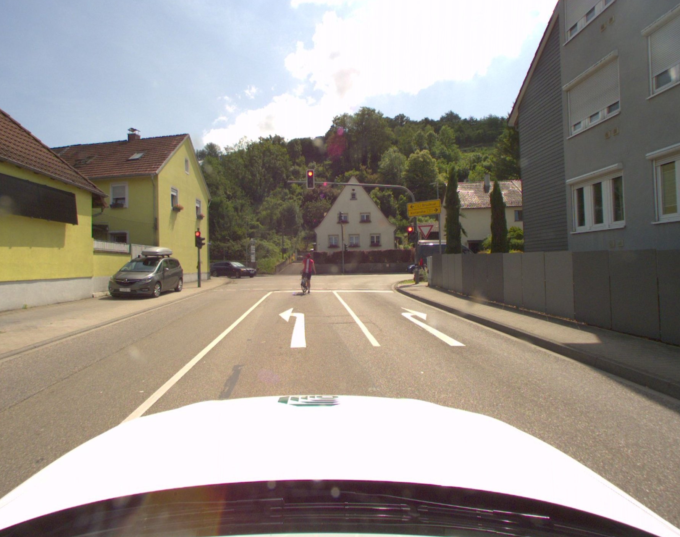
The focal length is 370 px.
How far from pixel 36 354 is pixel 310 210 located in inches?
2826

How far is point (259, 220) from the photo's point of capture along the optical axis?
2446 inches

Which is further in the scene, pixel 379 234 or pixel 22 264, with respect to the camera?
pixel 379 234

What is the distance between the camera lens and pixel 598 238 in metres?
10.1

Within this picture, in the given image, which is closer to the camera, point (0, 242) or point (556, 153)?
point (0, 242)

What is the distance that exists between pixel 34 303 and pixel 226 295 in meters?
6.46

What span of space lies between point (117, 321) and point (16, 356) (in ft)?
10.7

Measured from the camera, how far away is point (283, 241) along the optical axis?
162 feet

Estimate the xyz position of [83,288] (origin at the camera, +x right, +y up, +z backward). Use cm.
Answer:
(-972, -76, -1310)

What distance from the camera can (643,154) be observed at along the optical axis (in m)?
8.71

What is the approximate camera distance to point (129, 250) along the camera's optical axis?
16405 mm

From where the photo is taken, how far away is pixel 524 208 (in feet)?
51.1

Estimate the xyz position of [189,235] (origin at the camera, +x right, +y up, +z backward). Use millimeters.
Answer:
(-10043, 2161, -23446)

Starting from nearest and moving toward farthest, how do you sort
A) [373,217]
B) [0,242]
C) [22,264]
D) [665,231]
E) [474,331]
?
[474,331]
[665,231]
[0,242]
[22,264]
[373,217]

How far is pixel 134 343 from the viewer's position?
638 centimetres

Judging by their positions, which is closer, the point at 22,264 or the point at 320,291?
the point at 22,264

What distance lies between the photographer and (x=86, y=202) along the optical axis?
521 inches

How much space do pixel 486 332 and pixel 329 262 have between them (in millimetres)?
33630

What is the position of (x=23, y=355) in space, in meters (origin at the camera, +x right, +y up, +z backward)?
(-5.19, -1.41, -5.61)

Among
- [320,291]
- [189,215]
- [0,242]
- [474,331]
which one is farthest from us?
[189,215]

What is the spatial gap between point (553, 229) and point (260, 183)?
69500 millimetres

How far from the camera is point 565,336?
675cm

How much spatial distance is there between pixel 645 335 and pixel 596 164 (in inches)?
204
